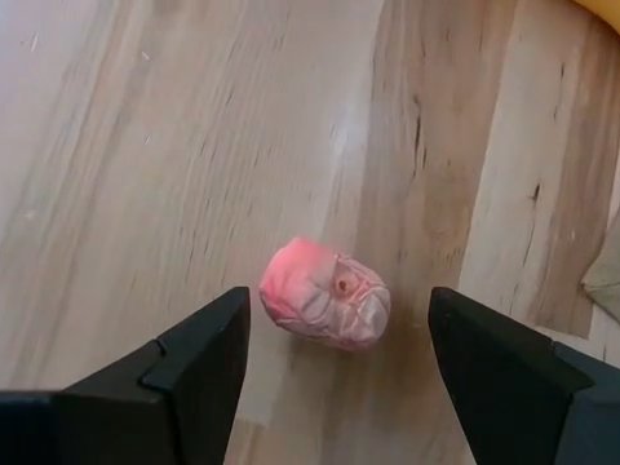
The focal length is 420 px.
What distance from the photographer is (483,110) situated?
13.4 centimetres

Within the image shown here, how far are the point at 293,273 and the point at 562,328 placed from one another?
8.7 centimetres

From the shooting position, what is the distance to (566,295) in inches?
5.02

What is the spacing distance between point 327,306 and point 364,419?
0.138 ft

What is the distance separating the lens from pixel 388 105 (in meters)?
0.132

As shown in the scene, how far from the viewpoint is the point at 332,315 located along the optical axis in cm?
9.8

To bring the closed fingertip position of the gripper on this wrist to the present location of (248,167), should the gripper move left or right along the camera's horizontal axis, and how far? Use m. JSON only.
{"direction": "left", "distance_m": 0.028}

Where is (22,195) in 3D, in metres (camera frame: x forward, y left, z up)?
(0.119, 0.082, 0.011)

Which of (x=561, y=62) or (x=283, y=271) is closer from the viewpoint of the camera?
(x=283, y=271)

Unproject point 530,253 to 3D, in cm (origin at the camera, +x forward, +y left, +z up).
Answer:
(12.9, -6.8, -0.7)

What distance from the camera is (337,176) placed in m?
0.127

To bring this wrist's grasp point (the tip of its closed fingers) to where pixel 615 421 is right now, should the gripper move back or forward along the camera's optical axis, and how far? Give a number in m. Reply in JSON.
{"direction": "back", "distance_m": 0.058}

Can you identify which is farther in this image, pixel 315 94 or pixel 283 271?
pixel 315 94

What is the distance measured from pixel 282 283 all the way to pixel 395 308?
4.1cm

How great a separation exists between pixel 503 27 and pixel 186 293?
0.133 meters

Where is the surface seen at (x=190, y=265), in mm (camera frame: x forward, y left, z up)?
(119, 34, -9)

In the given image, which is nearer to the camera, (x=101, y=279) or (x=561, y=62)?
(x=101, y=279)

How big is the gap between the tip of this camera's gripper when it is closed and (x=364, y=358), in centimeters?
2.0

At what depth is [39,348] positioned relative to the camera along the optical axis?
0.370 ft

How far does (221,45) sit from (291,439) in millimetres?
119

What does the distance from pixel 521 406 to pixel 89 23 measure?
0.151m

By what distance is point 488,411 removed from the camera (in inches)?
3.10

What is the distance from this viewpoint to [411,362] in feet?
0.397

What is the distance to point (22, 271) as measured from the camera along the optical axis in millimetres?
116

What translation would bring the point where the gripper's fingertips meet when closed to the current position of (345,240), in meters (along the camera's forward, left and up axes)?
(0.015, 0.000, 0.018)
